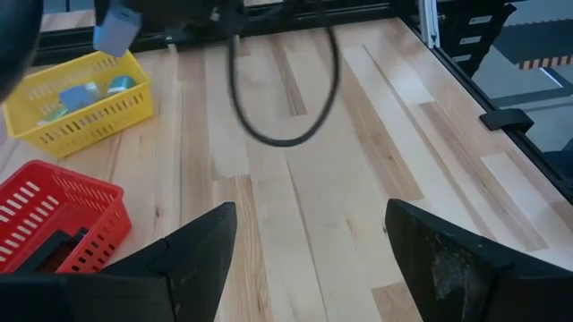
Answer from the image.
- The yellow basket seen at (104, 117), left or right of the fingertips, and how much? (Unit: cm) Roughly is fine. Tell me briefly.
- From here, 23 cm left.
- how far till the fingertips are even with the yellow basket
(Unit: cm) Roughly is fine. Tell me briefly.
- 25 cm or so.
